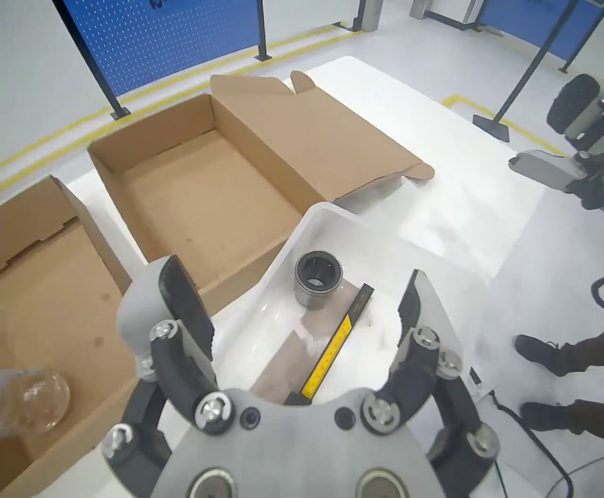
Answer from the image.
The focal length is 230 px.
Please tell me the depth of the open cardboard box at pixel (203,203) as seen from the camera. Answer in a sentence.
Its depth is about 358 millimetres.
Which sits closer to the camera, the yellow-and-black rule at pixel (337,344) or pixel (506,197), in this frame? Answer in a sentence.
The yellow-and-black rule at pixel (337,344) is closer to the camera.
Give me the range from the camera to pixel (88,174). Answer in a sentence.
I'd say 376 millimetres.
